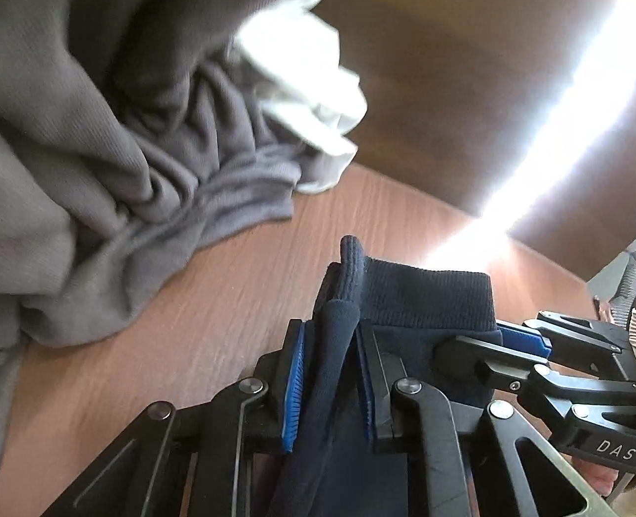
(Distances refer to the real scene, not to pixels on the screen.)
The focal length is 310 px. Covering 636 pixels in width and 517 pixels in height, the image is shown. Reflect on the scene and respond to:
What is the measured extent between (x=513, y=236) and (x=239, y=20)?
15.39 inches

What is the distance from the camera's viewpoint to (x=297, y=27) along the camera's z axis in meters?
0.164

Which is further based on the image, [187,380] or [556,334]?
[187,380]

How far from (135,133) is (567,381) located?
23.4 cm

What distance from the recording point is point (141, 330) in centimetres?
15.9

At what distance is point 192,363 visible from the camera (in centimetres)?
15.9

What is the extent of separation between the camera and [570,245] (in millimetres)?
320

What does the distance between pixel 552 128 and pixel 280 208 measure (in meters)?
0.284

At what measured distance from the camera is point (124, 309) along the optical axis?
0.154 m

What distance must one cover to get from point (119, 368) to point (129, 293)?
0.046m

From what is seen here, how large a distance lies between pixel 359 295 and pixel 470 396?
66 millimetres

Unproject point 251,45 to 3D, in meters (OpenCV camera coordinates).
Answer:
(-0.039, -0.119, 0.138)

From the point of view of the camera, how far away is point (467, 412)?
0.214ft

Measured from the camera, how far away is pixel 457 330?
11.8 cm

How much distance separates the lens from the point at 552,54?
0.163 m

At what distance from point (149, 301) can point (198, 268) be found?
0.041 metres

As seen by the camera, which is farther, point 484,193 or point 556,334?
point 484,193

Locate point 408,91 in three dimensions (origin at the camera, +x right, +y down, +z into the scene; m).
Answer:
(0.082, -0.153, 0.241)

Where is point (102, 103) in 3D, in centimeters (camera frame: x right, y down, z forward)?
(-6.7, -4.6, 6.6)

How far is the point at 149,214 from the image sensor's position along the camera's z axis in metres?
0.156

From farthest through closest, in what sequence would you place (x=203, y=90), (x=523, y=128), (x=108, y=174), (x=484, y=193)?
1. (x=484, y=193)
2. (x=523, y=128)
3. (x=203, y=90)
4. (x=108, y=174)

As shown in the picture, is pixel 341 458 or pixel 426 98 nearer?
pixel 341 458

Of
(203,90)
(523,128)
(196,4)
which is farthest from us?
(523,128)
